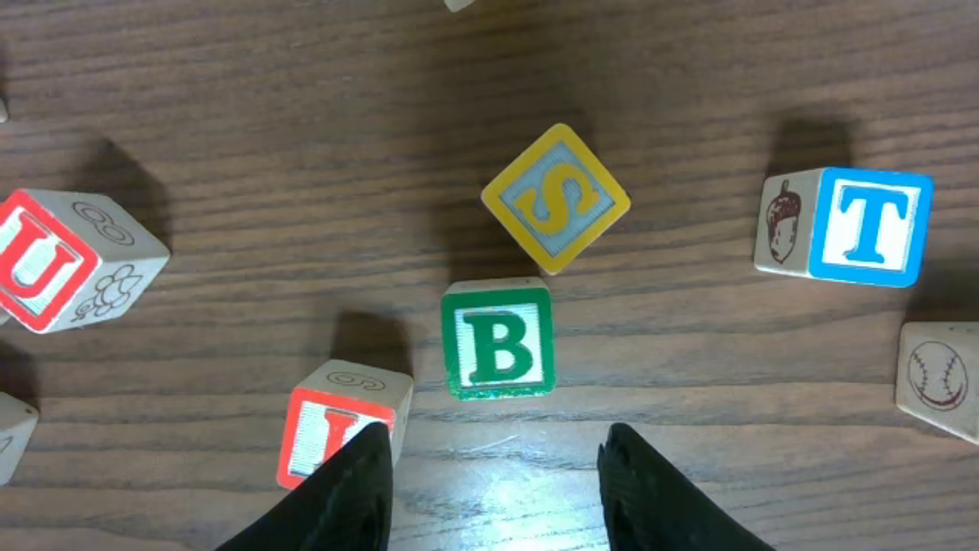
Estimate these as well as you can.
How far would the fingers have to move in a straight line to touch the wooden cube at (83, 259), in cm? 12.5 centimetres.
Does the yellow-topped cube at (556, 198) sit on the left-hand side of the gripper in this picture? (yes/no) No.
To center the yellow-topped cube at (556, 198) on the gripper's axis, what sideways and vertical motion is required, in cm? Right by 1.7 centimetres, up by 3.3 centimetres.
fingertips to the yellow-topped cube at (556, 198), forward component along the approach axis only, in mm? 55 millimetres.
